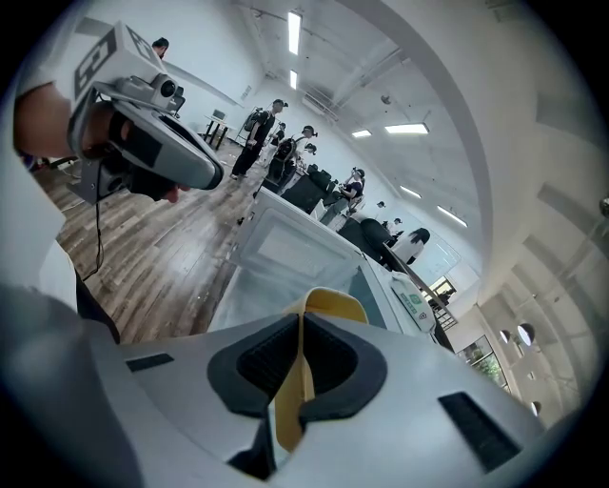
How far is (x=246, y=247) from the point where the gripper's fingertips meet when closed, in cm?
31.8

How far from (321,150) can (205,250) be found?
5.22m

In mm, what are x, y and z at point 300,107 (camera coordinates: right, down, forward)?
(-81, -4717, 3978)

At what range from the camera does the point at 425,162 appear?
10.792 feet

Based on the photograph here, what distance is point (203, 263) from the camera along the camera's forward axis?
111.9 centimetres

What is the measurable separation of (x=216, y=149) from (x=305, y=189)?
3378 millimetres

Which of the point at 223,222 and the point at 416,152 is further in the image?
the point at 416,152

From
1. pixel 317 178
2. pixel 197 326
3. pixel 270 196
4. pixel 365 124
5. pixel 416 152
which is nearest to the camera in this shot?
pixel 270 196

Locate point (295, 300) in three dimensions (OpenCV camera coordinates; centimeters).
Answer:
(-2.4, 20.2, 47.1)

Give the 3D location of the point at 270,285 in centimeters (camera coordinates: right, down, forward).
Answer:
(-10.5, 14.5, 45.8)

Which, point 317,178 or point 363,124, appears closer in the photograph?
point 317,178

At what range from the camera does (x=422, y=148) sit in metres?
2.92

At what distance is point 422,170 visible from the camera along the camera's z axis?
3.75 metres

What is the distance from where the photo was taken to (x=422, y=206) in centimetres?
469.1

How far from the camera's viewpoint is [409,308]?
312 millimetres

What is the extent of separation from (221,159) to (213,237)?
8.885 feet

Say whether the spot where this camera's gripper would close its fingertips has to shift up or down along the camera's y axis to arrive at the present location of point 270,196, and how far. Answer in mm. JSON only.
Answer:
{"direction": "up", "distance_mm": 153}

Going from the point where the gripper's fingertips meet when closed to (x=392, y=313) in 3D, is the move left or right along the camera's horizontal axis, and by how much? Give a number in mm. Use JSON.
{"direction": "right", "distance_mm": 211}

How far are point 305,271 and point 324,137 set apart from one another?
5.72 m

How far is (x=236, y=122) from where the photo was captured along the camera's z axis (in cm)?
398.7

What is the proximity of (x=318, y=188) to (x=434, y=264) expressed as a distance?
465.6 centimetres

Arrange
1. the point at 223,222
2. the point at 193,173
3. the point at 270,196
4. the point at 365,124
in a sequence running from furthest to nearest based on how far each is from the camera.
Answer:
1. the point at 365,124
2. the point at 223,222
3. the point at 270,196
4. the point at 193,173

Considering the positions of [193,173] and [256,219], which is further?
[256,219]

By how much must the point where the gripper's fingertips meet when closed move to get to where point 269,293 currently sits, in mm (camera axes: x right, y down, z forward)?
(-97, 110, 329)

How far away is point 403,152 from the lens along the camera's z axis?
12.521 ft

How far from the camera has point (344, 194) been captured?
2.66 m

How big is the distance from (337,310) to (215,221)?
5.880ft
